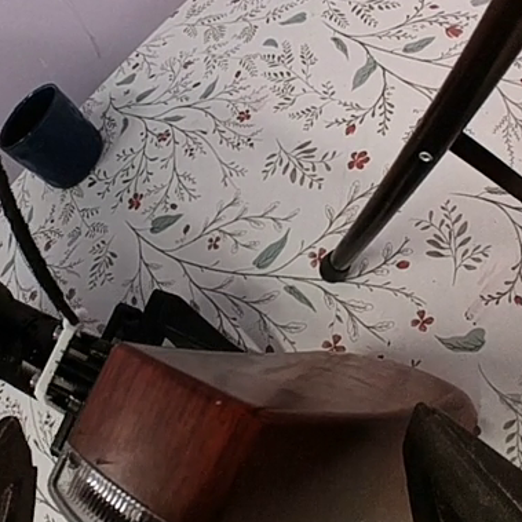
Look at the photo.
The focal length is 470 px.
### Where should a robot be, left or right of the dark blue mug, to push it away from the side edge of the picture it's nearest? Format: JSON
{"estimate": "left"}

### Coming at the dark blue mug from the side nearest the gripper: is that from the right or left in the image? Format: JSON
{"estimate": "right"}

